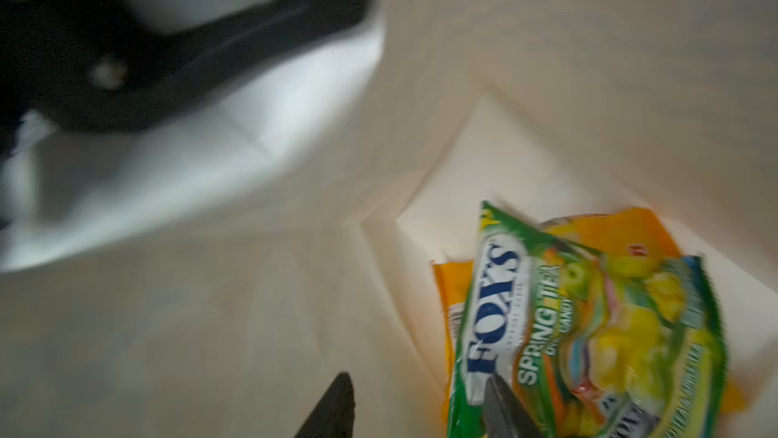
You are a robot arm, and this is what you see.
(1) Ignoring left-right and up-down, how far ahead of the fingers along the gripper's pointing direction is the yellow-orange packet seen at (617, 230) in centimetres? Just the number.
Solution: 12.6
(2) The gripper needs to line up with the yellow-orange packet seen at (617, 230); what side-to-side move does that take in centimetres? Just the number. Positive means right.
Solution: 14.3
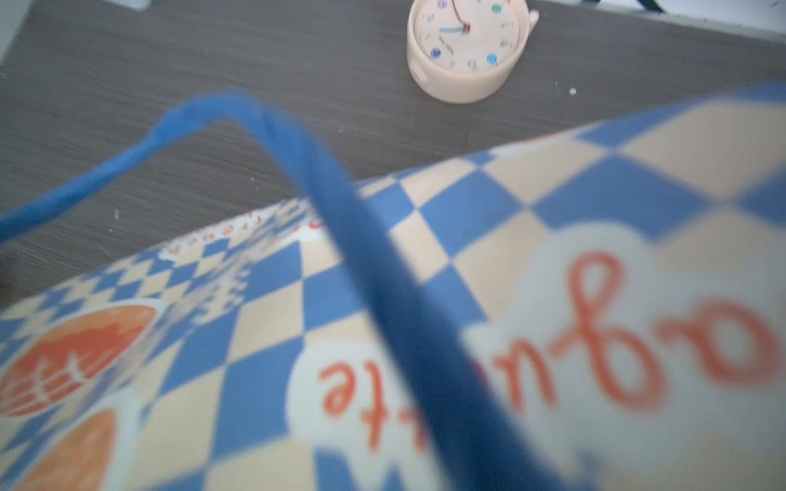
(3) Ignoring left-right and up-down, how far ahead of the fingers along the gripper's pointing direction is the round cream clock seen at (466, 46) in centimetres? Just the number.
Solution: 28.5
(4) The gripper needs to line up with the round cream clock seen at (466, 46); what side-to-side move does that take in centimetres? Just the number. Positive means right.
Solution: 9.9
